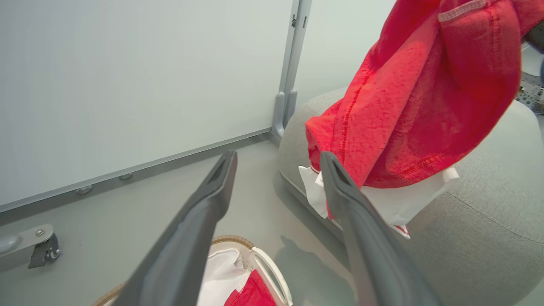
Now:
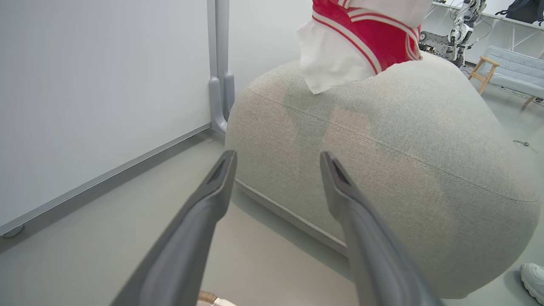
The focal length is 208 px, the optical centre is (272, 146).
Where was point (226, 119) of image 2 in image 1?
[284, 126]
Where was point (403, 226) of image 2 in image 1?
[412, 237]
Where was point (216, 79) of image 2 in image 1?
[282, 93]
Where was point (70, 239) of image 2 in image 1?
[159, 190]
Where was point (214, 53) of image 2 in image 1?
[285, 73]
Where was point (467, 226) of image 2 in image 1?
[468, 248]
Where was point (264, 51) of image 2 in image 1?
[327, 74]
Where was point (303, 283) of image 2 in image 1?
[320, 273]
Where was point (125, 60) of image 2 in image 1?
[222, 72]
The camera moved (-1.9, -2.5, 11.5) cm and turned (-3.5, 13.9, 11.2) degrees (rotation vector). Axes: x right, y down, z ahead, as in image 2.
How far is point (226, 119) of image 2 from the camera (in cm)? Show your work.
Match in image 1: (284, 126)
Lens distortion: small
With the camera's turn undone = (284, 126) rotated by (3.5, -13.9, -11.2) degrees = (228, 116)
Disparity in y = 116 - 119 = -3 px, too small to triangulate
Estimated depth ≈ 78.2 cm
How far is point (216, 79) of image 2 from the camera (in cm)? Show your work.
Match in image 1: (282, 93)
Lens distortion: small
With the camera's turn undone = (282, 93) rotated by (3.5, -13.9, -11.2) degrees = (219, 82)
Disparity in x = 219 - 216 = 3 px, too small to triangulate
Estimated depth ≈ 65.1 cm
